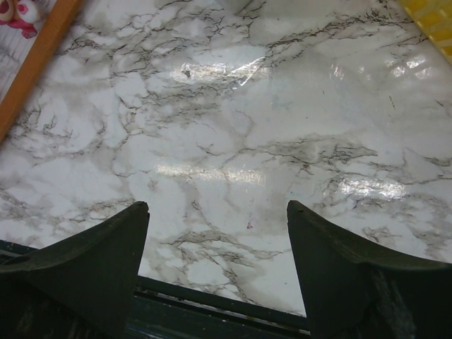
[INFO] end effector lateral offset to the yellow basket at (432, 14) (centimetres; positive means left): -15
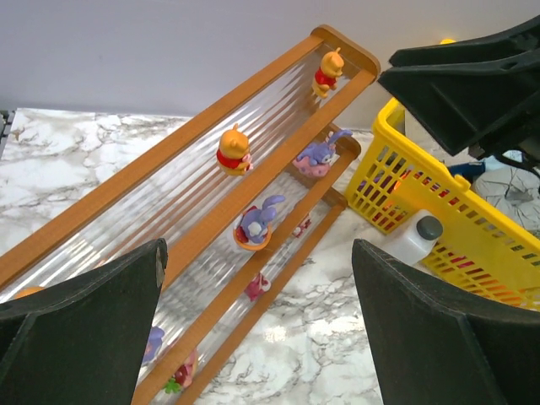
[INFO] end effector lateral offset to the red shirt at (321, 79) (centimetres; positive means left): -6
